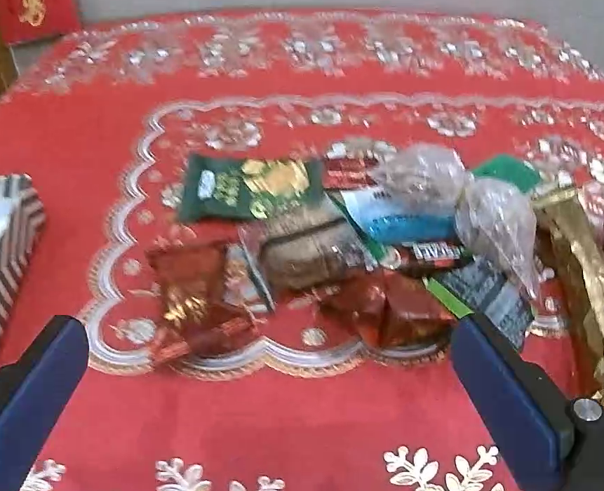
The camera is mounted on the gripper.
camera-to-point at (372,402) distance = 8.0 inches.
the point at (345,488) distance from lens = 6.8 inches.
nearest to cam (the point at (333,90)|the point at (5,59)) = The point at (333,90).
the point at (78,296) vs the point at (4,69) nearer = The point at (78,296).
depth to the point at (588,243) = 9.2 inches.
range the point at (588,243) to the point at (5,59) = 34.7 inches.
